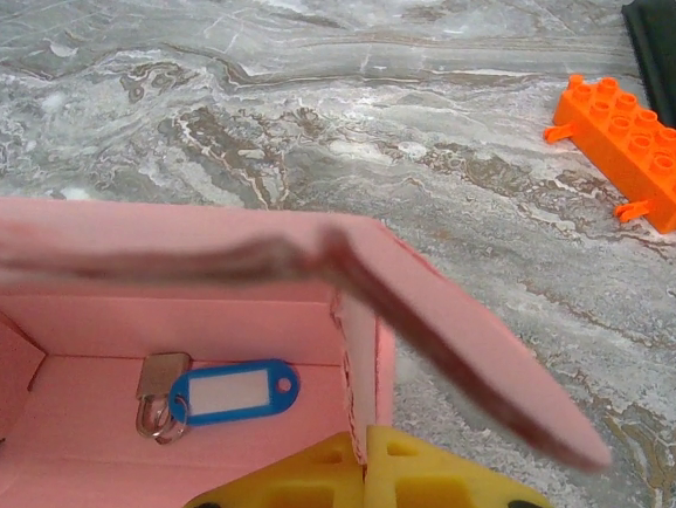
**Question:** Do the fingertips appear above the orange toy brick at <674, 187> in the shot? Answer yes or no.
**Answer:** no

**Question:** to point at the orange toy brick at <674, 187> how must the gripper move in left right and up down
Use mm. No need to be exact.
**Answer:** 145 millimetres to the right, 22 millimetres up

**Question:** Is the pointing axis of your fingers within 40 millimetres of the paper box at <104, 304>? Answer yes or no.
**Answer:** no

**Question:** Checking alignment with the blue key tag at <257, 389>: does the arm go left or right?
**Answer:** left

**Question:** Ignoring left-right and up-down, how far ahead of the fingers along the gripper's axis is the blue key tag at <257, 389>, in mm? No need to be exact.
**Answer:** 63 millimetres

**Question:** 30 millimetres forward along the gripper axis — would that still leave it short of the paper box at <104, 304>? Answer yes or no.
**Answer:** yes

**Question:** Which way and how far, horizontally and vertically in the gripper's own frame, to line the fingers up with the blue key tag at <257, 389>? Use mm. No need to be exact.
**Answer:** 37 millimetres to the left, 33 millimetres down

